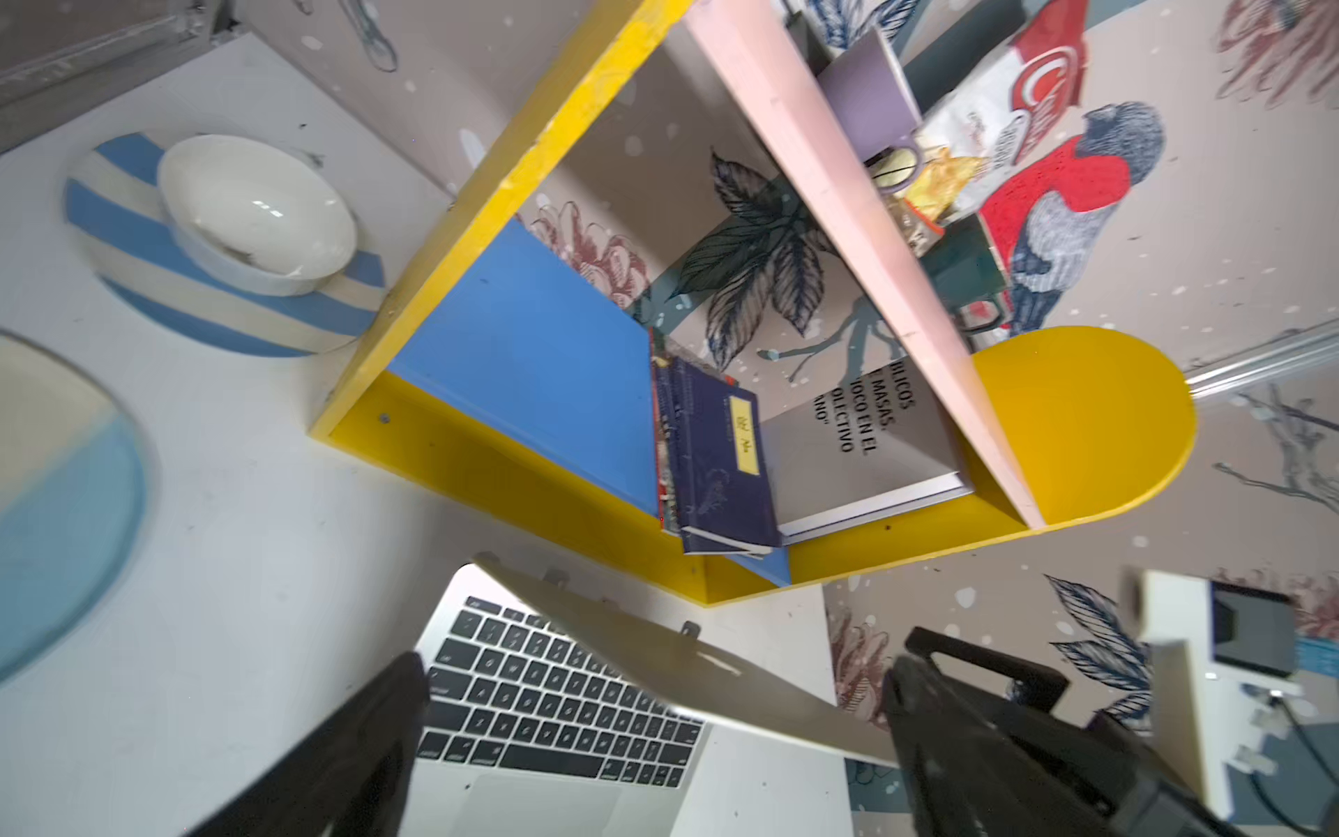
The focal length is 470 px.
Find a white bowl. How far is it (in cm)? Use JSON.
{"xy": [262, 222], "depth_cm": 40.0}
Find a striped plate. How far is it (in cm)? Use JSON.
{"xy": [150, 274], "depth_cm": 34.4}
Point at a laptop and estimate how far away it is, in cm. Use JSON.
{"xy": [579, 702], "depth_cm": 36.3}
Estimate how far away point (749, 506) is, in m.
0.503
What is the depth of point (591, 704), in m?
0.371
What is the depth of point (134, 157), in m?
0.360
